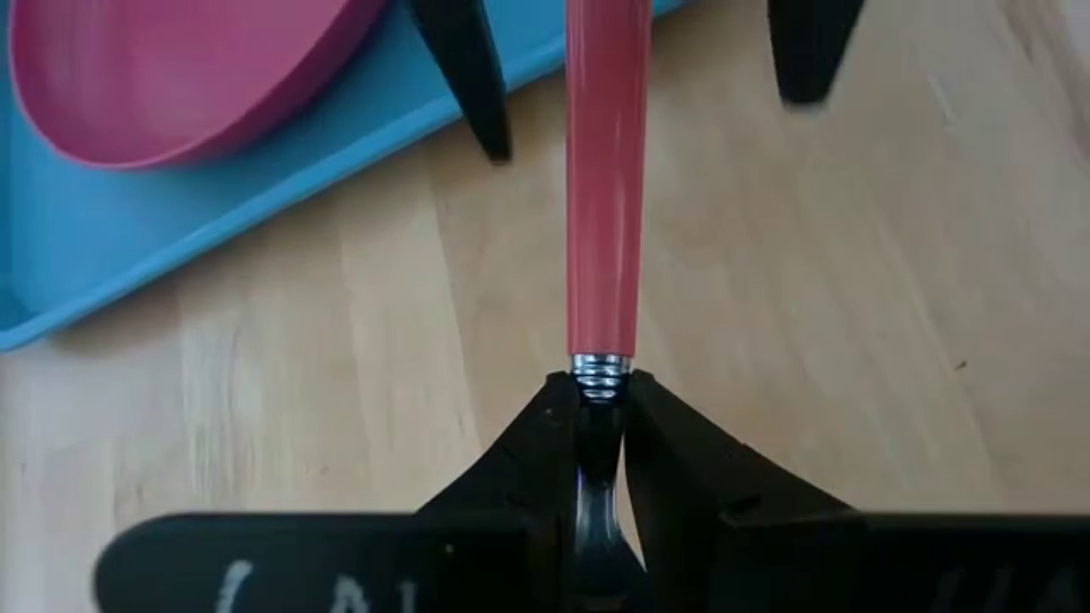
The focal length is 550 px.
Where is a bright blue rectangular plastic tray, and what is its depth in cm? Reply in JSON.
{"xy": [99, 227], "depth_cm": 28.8}
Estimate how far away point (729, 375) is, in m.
0.167
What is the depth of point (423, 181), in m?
0.220
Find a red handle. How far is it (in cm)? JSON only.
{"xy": [600, 120], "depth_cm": 10.3}
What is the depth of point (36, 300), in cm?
29.5
